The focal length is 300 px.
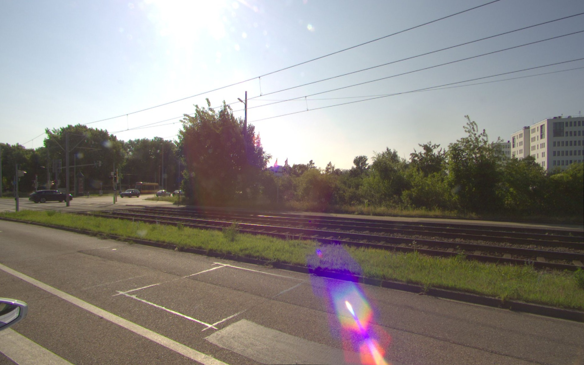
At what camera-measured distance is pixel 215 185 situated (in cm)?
3267

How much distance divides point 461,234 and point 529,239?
205 cm

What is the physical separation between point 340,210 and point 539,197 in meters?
11.7

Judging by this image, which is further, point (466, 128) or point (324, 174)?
point (324, 174)

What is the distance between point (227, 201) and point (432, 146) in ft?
85.9

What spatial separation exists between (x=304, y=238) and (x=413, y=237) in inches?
150

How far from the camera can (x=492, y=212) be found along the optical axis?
17.5 m

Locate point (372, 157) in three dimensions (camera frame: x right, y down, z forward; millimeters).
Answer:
(6792, -2490, 25474)

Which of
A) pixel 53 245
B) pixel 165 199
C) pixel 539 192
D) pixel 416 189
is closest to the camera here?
pixel 53 245

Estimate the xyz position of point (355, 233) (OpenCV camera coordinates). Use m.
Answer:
(2.48, 1.71, 11.75)

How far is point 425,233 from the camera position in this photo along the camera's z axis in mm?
11056

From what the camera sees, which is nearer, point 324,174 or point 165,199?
point 324,174

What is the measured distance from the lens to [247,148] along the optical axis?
31.7 m

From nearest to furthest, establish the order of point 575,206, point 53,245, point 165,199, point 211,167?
1. point 53,245
2. point 575,206
3. point 211,167
4. point 165,199

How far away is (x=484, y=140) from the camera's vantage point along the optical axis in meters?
18.8

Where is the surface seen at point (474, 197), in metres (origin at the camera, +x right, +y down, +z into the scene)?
(11.08, 0.55, 18.16)

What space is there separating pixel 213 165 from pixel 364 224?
22012 millimetres

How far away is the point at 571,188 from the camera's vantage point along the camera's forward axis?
1554cm

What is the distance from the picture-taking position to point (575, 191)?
15.6 metres

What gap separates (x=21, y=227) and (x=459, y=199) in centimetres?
2245

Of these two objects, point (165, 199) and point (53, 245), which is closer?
point (53, 245)

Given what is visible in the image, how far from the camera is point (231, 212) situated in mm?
21092

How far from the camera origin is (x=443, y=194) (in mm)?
22308
